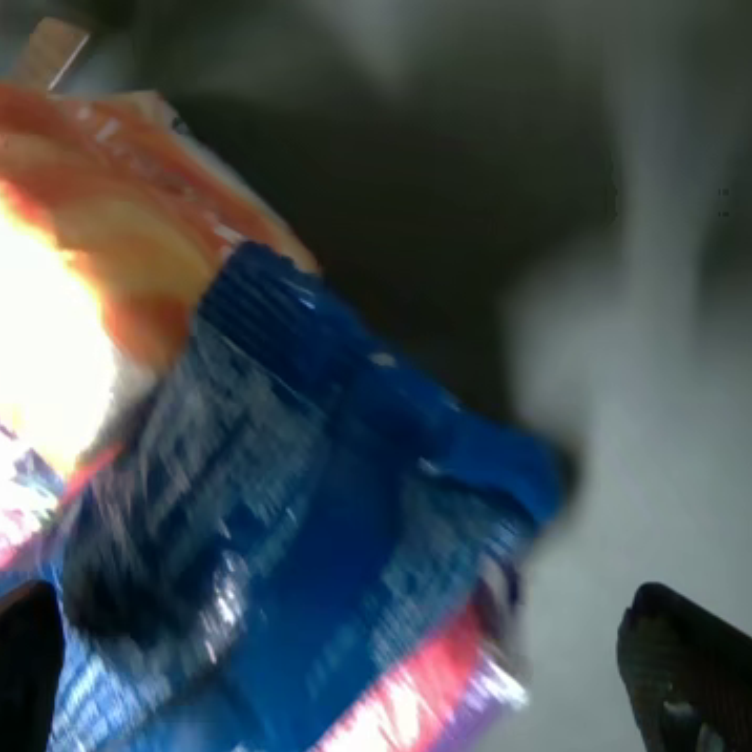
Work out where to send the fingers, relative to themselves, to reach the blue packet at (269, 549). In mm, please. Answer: Left 7 mm, up 17 mm, back 5 mm.
